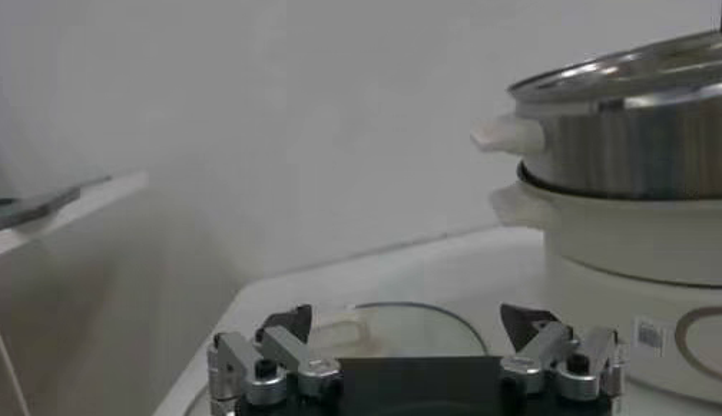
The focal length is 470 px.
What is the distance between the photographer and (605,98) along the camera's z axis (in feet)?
0.900

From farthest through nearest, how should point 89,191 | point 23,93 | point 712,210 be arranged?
point 23,93 → point 89,191 → point 712,210

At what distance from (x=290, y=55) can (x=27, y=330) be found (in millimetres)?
665

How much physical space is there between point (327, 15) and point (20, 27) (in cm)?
45.5

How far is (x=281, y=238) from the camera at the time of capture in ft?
2.496

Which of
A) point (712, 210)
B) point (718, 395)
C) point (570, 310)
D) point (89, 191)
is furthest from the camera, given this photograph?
point (89, 191)

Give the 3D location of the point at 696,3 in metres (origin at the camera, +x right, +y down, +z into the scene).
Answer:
(0.461, -0.280, 0.624)

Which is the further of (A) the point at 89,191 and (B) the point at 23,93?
(B) the point at 23,93

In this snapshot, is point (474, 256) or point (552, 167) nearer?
point (552, 167)

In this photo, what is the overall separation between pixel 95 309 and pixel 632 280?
2.714ft

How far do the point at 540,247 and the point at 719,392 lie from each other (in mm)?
334

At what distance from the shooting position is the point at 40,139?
2.457 ft

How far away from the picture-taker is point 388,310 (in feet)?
1.783

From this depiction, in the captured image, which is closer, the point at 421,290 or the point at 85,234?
the point at 421,290

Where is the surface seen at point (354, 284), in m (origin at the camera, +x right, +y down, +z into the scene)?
(-0.008, 0.105, 0.651)

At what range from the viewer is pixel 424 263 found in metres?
0.659

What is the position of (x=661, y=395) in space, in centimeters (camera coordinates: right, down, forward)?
(20.6, 12.8, 31.4)

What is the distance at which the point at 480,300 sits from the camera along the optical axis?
0.515 meters

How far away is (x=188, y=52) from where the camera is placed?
27.45 inches

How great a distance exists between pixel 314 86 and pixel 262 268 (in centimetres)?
30.2

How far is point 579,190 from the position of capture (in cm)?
31.4

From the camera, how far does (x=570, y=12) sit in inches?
25.22

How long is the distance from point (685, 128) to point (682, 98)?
0.054 ft
